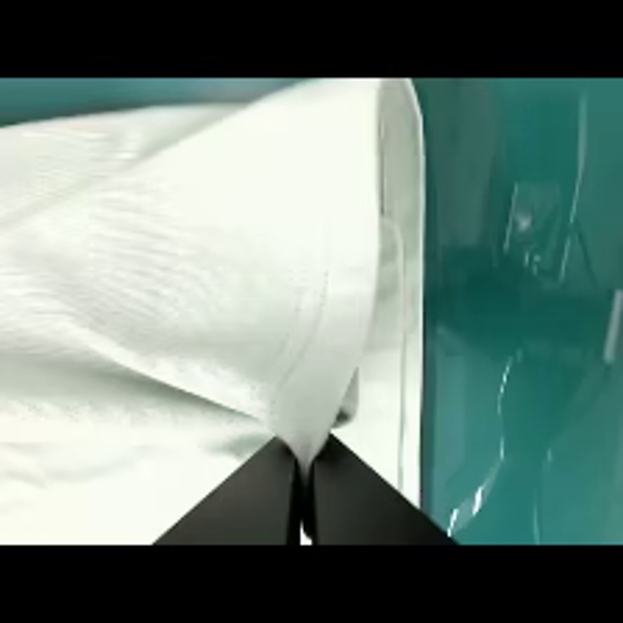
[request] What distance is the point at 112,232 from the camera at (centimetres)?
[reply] ~22.5 centimetres
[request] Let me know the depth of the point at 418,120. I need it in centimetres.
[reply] ~19.9 centimetres
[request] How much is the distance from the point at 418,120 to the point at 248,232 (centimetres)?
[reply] ~6.5 centimetres
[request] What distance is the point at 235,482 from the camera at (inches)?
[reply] ~5.1 inches
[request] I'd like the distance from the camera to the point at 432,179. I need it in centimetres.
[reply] ~20.6 centimetres
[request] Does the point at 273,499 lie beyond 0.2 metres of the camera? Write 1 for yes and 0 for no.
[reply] 0
